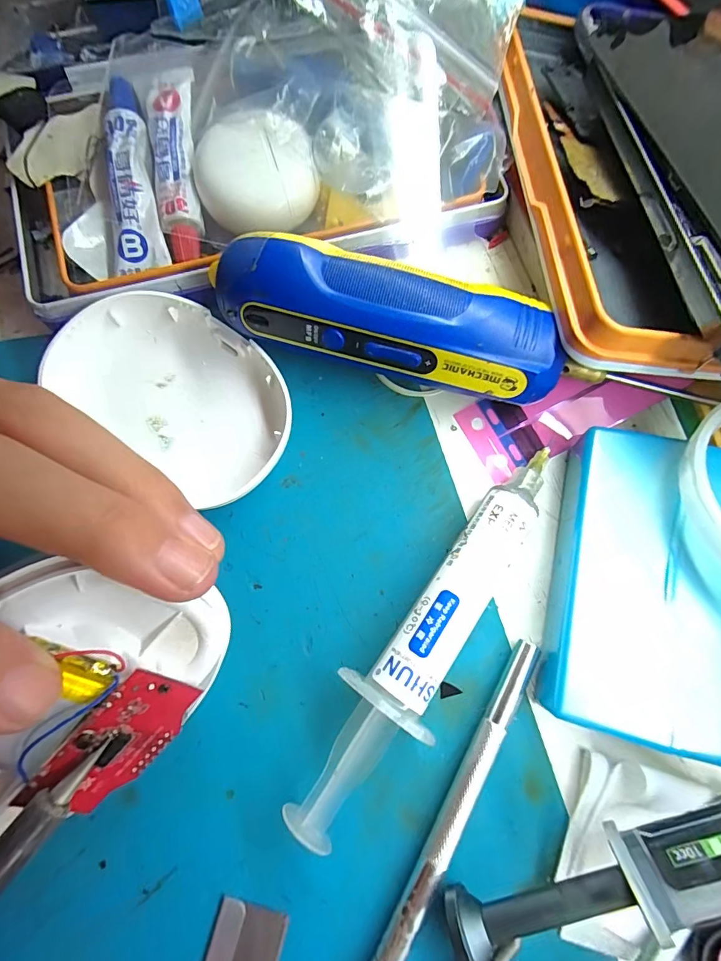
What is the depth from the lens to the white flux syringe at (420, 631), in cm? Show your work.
Opposite edges: (491, 488), (323, 855)
True size parallel to the image plane ≈ 12.1 cm
Size in pixels = √((491 − 323)² + (855 − 488)²) = 404 px
Focal length ≈ 440 px
Depth = focal length × true size / size in pixels = 440 × 12.1 / 404 = 13.2 cm
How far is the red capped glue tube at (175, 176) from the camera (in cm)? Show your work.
Opposite edges: (168, 70), (182, 262)
True size parallel to the image plane ≈ 7.4 cm
Size in pixels = √((182 − 168)² + (262 − 70)²) = 193 px
Depth = focal length × true size / size in pixels = 440 × 7.4 / 193 = 16.9 cm
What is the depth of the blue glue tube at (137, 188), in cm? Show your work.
Opposite edges: (111, 80), (146, 270)
True size parallel to the image plane ≈ 7.4 cm
Size in pixels = √((146 − 111)² + (270 − 80)²) = 193 px
Depth = focal length × true size / size in pixels = 440 × 7.4 / 193 = 16.9 cm
